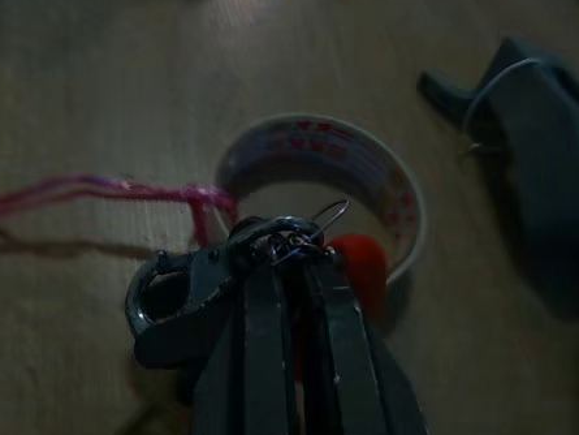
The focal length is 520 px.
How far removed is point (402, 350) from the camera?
0.197m

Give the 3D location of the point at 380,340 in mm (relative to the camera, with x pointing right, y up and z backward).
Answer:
(14, -19, -82)

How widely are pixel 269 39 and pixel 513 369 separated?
7.87 inches

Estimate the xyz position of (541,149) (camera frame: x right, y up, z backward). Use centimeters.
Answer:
(10.4, 2.8, -22.1)

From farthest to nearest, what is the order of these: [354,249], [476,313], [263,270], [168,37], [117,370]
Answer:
1. [168,37]
2. [476,313]
3. [117,370]
4. [354,249]
5. [263,270]

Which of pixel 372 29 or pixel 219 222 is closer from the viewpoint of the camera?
pixel 219 222

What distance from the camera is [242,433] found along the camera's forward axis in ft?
0.222

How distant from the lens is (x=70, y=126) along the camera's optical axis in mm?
221

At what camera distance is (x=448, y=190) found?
0.247 meters

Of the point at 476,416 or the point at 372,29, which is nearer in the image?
the point at 476,416

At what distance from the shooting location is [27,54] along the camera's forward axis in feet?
0.784

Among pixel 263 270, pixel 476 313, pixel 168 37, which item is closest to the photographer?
pixel 263 270

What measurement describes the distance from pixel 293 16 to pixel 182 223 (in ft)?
0.524

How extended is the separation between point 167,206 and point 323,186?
70 millimetres

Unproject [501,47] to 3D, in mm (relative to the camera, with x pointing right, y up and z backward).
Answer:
(101, 81, -255)

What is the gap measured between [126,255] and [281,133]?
82 mm

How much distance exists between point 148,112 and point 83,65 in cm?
4.3

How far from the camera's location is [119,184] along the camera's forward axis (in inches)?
8.25

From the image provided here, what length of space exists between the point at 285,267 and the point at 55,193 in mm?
135

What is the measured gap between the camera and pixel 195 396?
0.071m

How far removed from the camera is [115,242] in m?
0.194

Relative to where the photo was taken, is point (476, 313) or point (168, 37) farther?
point (168, 37)

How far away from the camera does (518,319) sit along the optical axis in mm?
215
